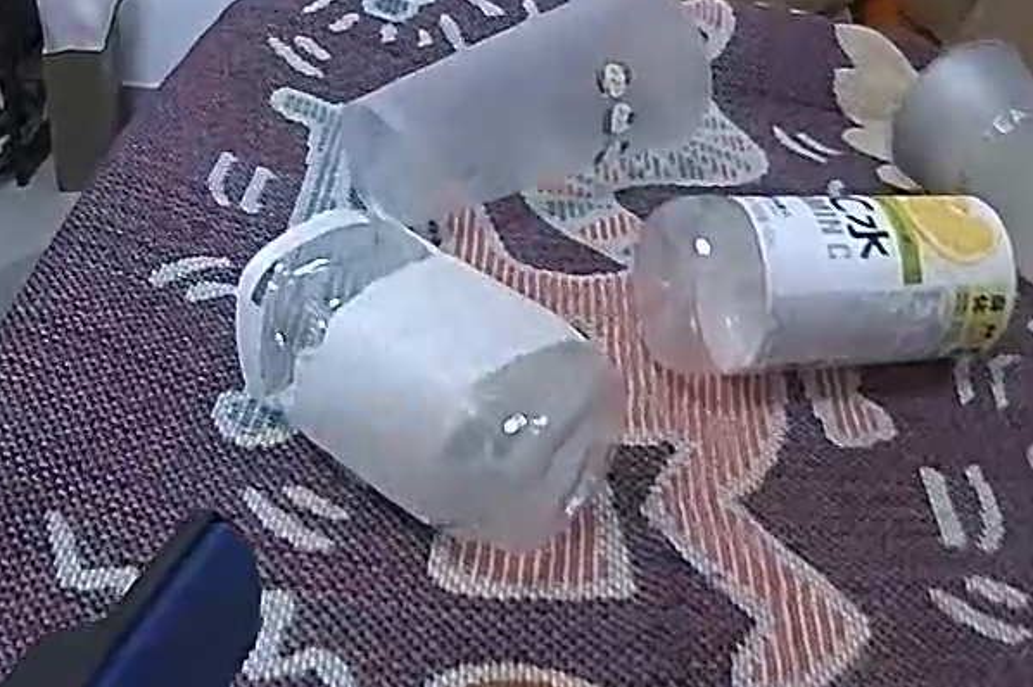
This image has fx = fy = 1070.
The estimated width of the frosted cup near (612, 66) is 7 centimeters.
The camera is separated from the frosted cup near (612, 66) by 45 centimeters.
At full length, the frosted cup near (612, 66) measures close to 17 centimeters.
